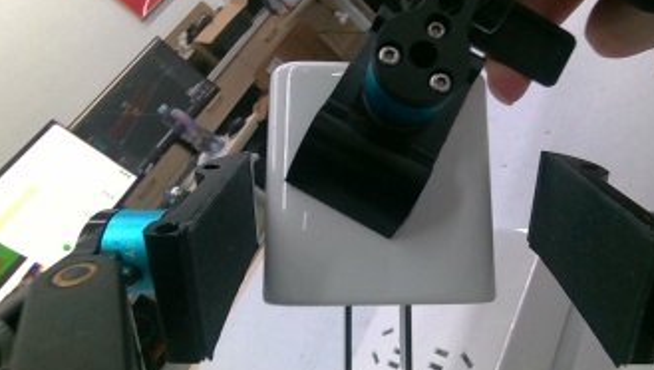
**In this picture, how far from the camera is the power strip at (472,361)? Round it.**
0.17 m or so.

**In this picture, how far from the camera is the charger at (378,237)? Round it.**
0.10 m or so.

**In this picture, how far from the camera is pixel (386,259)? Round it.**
0.10 m or so.

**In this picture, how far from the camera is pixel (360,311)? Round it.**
0.30 m or so.

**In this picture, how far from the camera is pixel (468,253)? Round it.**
0.10 m or so.

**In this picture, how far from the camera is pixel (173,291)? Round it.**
0.07 m or so.

